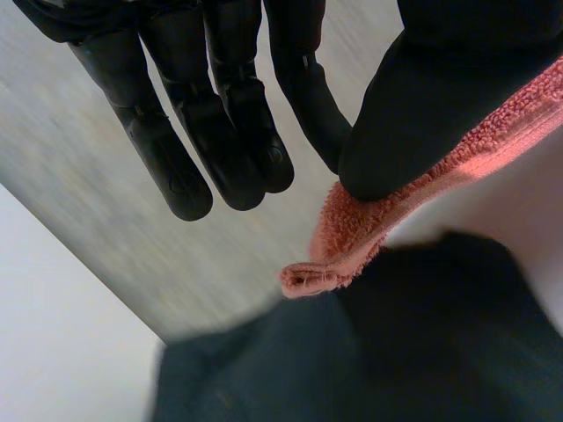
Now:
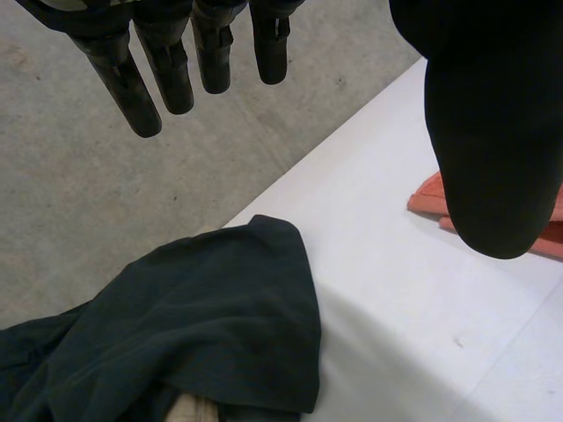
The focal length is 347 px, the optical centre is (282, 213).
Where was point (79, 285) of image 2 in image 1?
[230, 293]
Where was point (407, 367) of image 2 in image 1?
out of view
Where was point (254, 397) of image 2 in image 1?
out of view
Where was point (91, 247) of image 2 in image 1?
[241, 256]
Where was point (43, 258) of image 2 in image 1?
[199, 266]
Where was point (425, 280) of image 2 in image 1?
out of view
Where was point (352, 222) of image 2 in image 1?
out of view
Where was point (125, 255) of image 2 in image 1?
[272, 264]
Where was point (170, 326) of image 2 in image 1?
[389, 378]
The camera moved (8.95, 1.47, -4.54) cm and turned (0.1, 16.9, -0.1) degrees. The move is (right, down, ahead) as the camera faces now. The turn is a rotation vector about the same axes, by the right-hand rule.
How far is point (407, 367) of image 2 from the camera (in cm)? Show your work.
Same point in image 1: out of view, so can't triangulate
Depth by eye ≈ 21.4 cm
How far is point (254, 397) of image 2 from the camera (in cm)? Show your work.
Same point in image 1: out of view, so can't triangulate
Depth by eye ≈ 22.0 cm
